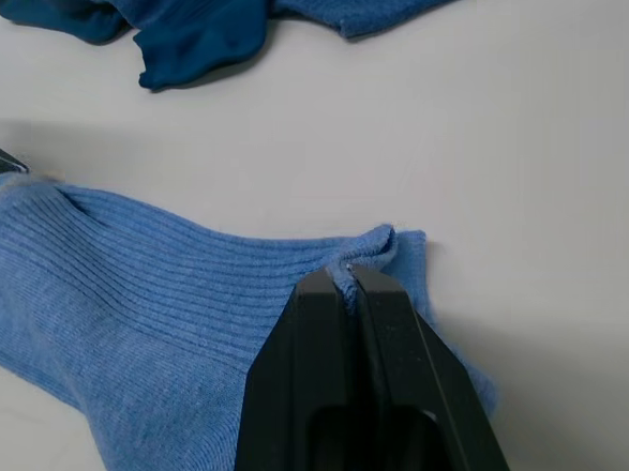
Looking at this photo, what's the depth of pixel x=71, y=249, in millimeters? The depth of pixel x=71, y=249 is 150 millimeters.
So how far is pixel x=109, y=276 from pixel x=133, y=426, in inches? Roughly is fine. Pixel x=133, y=426 lies at a distance from pixel x=109, y=276 of about 2 inches.
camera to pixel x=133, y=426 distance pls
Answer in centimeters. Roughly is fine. Pixel x=133, y=426 has a depth from the camera of 11 centimeters.
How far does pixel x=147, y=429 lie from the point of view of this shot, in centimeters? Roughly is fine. The range from the camera to pixel x=147, y=429 is 11 centimeters.
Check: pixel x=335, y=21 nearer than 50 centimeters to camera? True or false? True.
